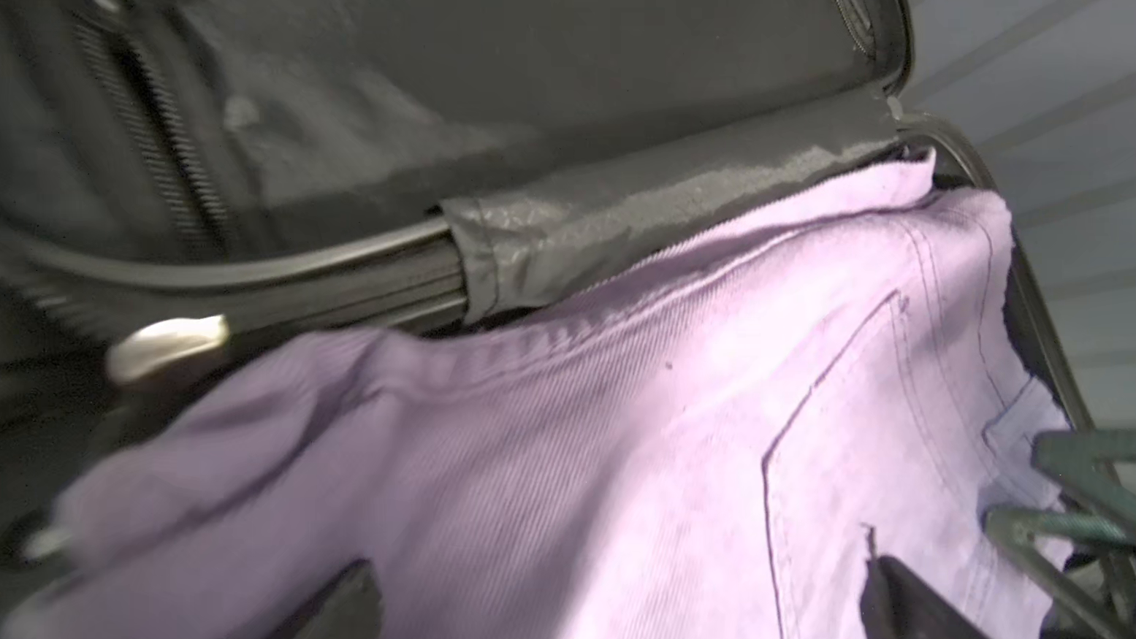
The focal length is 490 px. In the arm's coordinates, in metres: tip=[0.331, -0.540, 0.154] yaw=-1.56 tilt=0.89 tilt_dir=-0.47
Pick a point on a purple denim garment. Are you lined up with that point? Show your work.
Purple denim garment: at (608, 483)
Going straight down, the gripper lands at: (559, 565)
Gap right in the picture ≈ 0.013 m
Gap up in the picture ≈ 0.017 m
Picture right, in the arm's axes = (cos(yaw), sin(yaw)) = (cos(-1.56), sin(-1.56)) = (0.011, -1.000)
Picture up, in the arm's axes = (-sin(yaw), cos(yaw)) = (1.000, 0.011)
Move = gap right * picture right + gap up * picture up = 0.013 * (0.011, -1.000) + 0.017 * (1.000, 0.011) = (0.017, -0.013) m
New position = tip + move = (0.331, -0.540) + (0.017, -0.013) = (0.348, -0.553) m
Length of the move = sqrt(0.017^2 + (-0.013)^2) = 0.021 m
Lined up (within 0.02 m)? 0.021 >= 0.02, so no
